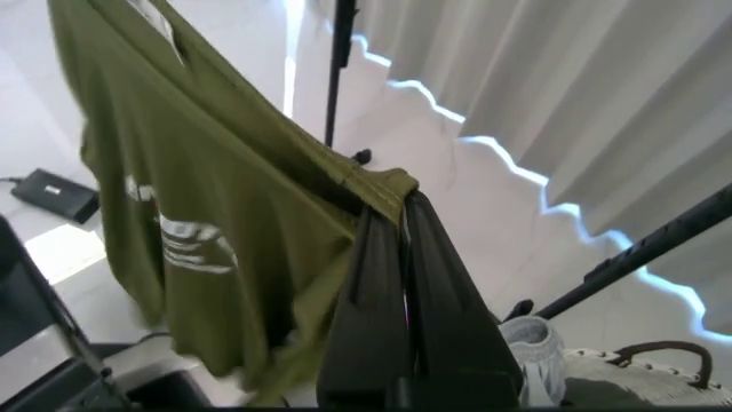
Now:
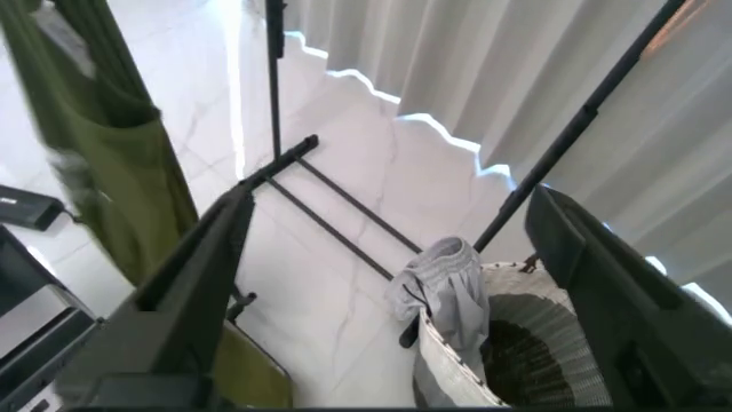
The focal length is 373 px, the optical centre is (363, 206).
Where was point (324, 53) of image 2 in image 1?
[387, 60]
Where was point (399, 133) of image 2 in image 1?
[459, 155]
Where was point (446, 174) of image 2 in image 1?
[508, 208]
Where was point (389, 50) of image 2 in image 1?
[459, 65]
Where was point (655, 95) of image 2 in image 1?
out of view
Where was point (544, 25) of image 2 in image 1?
[654, 54]
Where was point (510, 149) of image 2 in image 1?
[585, 189]
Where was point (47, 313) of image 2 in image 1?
[46, 362]
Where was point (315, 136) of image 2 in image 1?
[368, 151]
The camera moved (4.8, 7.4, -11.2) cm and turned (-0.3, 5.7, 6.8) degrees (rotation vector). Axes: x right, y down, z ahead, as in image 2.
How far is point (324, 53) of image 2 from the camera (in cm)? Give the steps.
Same point in image 1: (387, 60)
Lens distortion: small
Without the rotation = (387, 60) rotated by (0.3, -5.7, -6.8) degrees = (332, 58)
Disparity in x = 332 − 324 = 8 px, too small to triangulate
Depth by eye ≈ 179.0 cm
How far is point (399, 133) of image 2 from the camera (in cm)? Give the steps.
Same point in image 1: (459, 155)
Lens distortion: small
Without the rotation = (459, 155) rotated by (0.3, -5.7, -6.8) degrees = (414, 145)
Disparity in x = 414 − 399 = 15 px
Pixels from centre = 414 − 363 = 51 px
Depth = (focal length × move right − pixels from centre × move ahead) ÷ disparity = (373 × 4.8 − 51 × (-11.2)) ÷ 15 = (1790.4 − (-571.2)) ÷ 15 = 2361.6 ÷ 15 = 157.4 cm
